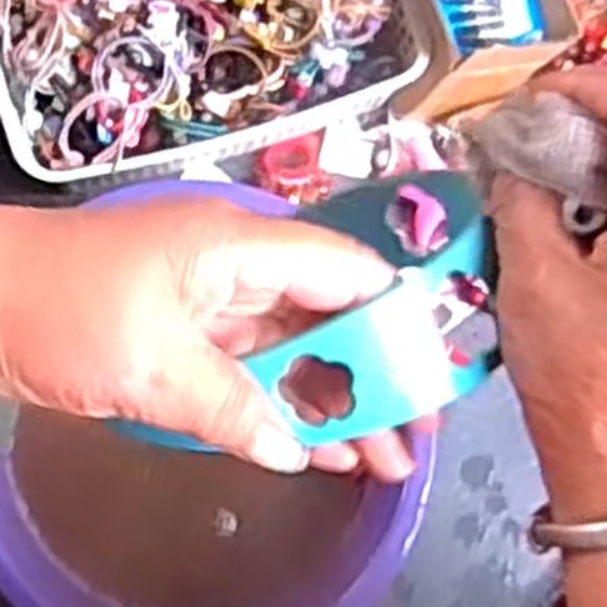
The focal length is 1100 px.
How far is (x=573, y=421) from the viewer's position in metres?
0.294

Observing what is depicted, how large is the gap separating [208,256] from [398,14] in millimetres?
536

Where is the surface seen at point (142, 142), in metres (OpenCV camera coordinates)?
(-0.108, -0.109, 0.728)

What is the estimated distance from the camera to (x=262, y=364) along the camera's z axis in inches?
11.87

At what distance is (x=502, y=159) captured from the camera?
319mm

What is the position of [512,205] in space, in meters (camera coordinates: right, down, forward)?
(0.057, -0.028, 0.313)

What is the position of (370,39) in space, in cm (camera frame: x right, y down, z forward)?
(4.7, -18.5, 76.2)

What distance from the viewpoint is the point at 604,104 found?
0.298 meters

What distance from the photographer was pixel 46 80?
715 millimetres

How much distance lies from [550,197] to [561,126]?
0.019 metres

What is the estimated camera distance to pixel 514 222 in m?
0.311

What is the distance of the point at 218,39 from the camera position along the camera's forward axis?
73.2cm

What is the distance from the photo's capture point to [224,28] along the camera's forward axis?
734mm

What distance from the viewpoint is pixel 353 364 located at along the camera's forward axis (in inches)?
11.91
